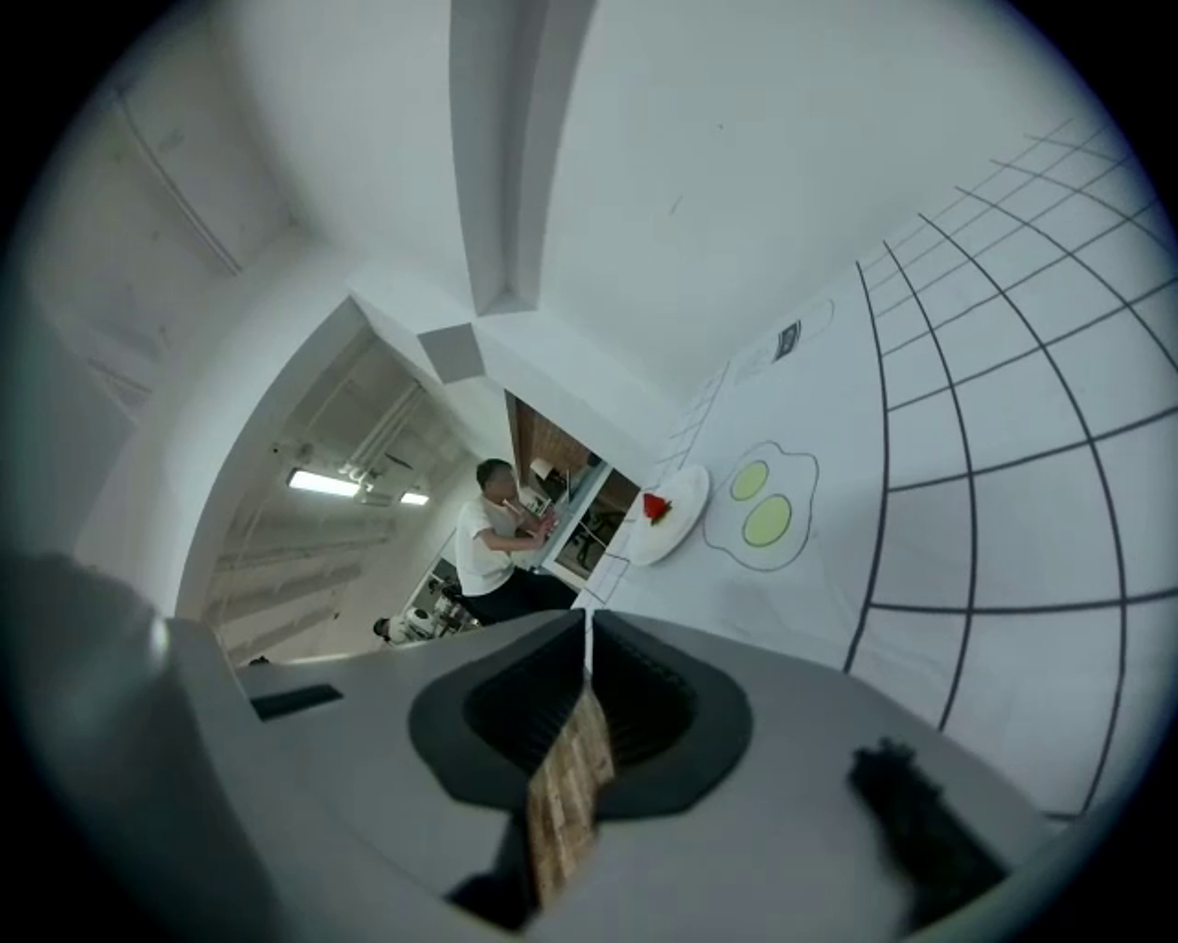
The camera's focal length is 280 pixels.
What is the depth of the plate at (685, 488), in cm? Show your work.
Actual span: about 15.0 cm
Edge pixels: (628, 550), (706, 472)
Span in pixels = sqrt((706 - 628)^2 + (550 - 472)^2) = 110 px
Depth = focal length * actual span / span in pixels = 280 * 15.0 / 110 = 38.2 cm
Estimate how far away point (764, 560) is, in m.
0.18
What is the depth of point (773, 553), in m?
0.18
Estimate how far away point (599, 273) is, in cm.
65.0
